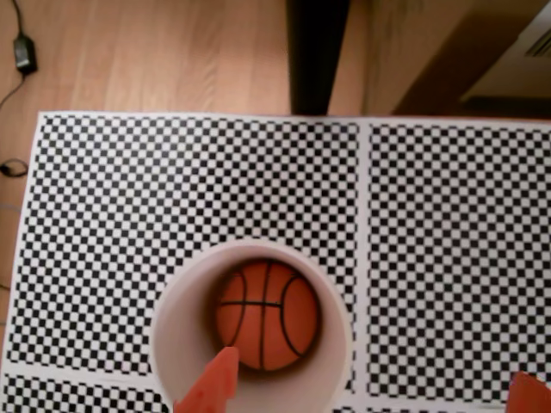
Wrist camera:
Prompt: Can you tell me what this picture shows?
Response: A small orange basketball sits inside a white, round, open container on a black-and-white checked surface, with a wooden floor beyond and orange-red fingertips at the lower edge.

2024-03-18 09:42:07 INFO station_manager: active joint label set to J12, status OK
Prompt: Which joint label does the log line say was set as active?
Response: The active joint label was set to J12.

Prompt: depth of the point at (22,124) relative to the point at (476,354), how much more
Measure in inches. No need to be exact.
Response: Around 20 in.

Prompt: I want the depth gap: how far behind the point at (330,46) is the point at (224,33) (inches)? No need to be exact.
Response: Around 22 in.

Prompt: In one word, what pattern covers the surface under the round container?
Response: Checkered

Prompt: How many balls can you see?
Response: Just one.

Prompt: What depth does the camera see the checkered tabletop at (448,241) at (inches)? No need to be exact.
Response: Around 9 in.

